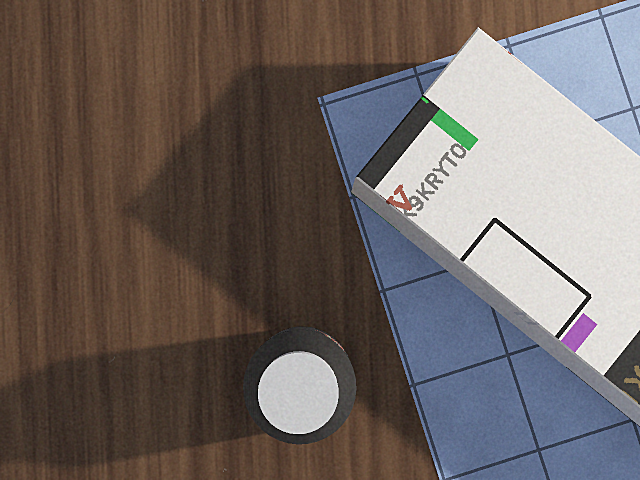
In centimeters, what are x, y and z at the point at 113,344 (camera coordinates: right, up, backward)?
(-9.4, -4.8, -49.5)

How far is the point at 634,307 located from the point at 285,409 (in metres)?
0.145

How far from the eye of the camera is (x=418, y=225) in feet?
1.417

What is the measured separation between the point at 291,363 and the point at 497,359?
0.129m

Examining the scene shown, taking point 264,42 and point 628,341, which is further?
point 264,42

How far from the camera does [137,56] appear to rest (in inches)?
19.75

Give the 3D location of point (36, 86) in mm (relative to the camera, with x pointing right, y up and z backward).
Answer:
(-131, 71, -501)

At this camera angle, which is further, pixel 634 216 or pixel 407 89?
pixel 407 89

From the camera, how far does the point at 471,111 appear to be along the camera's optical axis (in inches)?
17.10

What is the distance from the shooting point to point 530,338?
49.4 centimetres

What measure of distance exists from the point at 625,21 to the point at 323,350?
0.709 ft

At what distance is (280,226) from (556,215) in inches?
5.12

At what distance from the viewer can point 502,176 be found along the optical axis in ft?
1.421

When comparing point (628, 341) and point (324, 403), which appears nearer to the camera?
point (324, 403)

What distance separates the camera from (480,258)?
431 mm

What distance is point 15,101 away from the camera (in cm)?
50.1

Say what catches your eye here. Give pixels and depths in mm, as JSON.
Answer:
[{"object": "bottle", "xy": [300, 385], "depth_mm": 403}]

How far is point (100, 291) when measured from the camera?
0.496 metres
